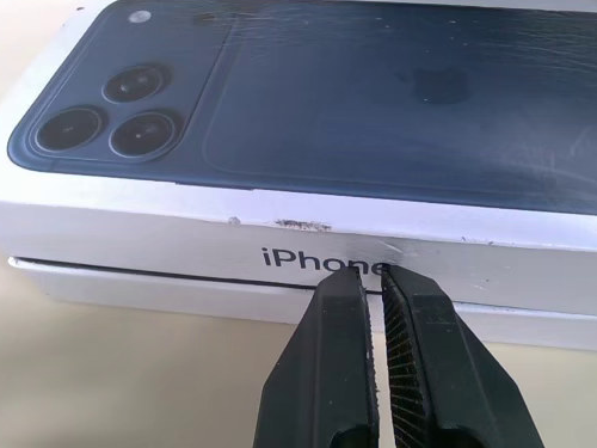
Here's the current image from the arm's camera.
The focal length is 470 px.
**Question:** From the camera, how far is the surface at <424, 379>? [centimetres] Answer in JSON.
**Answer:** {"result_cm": 6.2}

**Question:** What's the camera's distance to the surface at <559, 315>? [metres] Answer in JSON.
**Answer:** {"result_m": 0.111}

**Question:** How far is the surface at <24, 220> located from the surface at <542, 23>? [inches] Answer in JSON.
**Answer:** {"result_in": 5.8}

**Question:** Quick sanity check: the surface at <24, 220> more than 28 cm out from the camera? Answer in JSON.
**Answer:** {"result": false}

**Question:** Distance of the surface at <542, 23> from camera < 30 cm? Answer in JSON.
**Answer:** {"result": true}

